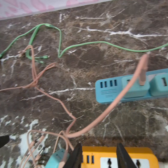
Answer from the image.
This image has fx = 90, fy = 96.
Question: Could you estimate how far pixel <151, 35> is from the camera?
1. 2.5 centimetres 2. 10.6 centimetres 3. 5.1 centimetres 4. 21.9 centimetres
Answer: 4

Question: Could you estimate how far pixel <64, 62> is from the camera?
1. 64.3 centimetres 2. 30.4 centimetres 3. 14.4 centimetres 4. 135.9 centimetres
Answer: 2

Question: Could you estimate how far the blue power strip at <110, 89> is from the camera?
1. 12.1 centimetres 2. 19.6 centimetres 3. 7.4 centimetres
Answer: 2

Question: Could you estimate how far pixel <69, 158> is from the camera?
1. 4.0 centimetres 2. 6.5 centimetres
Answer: 2

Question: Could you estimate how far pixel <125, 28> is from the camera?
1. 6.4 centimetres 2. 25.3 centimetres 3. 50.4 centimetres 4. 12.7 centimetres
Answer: 2

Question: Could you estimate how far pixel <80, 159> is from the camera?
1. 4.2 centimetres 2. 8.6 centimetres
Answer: 2

